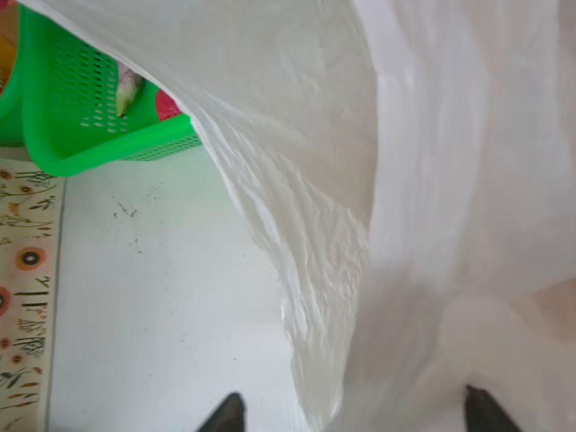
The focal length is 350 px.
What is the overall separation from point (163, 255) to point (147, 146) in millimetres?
147

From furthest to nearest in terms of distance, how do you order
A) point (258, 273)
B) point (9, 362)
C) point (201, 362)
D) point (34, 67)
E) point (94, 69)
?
point (9, 362) → point (94, 69) → point (34, 67) → point (201, 362) → point (258, 273)

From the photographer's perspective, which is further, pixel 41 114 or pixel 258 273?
pixel 41 114

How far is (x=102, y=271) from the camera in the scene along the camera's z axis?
0.47m

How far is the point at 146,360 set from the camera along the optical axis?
41.2 centimetres

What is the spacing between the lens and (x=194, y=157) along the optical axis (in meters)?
0.40

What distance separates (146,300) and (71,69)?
244mm

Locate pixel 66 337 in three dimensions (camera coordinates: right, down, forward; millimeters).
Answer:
(-265, 142, 496)

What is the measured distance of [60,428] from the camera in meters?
0.48

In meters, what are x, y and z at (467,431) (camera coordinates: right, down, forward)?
(0.049, 0.056, 0.087)

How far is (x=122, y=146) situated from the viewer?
0.31 m

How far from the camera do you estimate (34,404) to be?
19.47 inches

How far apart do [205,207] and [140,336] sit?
15.6 cm

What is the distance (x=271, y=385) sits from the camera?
0.32 meters

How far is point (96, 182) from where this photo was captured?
1.625ft

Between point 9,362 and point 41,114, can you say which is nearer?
point 41,114

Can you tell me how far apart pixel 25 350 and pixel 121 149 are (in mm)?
321

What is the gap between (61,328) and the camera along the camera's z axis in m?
0.51

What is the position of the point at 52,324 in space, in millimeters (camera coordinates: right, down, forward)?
(-289, 129, 512)

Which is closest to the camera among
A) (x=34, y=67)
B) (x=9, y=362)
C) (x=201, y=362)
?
(x=201, y=362)

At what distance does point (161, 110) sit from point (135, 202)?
0.14 meters

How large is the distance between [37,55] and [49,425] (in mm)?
403
